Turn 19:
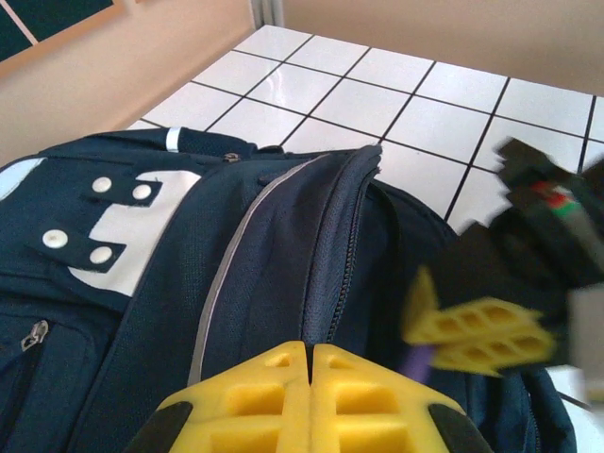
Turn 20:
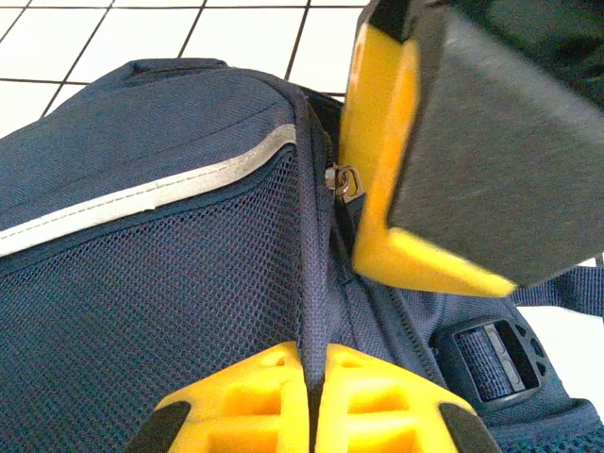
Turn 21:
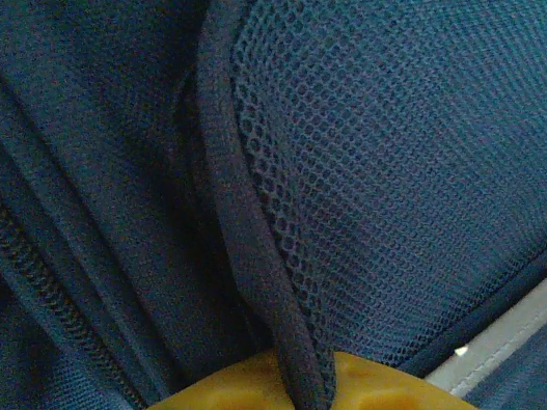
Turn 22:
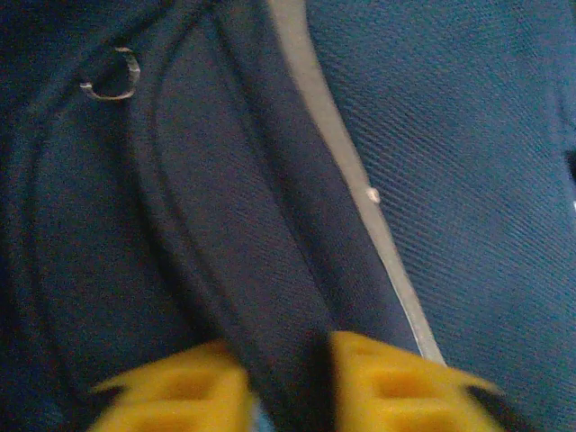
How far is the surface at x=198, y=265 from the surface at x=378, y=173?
about 5.4 centimetres

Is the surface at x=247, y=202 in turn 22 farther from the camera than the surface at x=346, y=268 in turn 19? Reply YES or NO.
NO

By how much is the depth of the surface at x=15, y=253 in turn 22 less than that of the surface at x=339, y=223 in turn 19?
5.3 centimetres

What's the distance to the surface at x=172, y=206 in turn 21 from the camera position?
about 8.7 centimetres

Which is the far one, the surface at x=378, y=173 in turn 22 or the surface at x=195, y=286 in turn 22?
the surface at x=378, y=173 in turn 22

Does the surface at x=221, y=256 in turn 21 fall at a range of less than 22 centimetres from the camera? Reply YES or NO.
YES

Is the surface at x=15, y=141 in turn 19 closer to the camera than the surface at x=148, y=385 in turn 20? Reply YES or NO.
NO

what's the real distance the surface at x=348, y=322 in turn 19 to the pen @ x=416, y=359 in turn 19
about 4.4 centimetres

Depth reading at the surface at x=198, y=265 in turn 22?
about 7.4 centimetres

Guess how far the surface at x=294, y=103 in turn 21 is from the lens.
about 7.7 centimetres

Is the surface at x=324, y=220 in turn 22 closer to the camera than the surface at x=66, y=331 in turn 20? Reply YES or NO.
YES

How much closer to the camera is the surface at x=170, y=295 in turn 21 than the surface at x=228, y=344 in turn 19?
5.5 centimetres

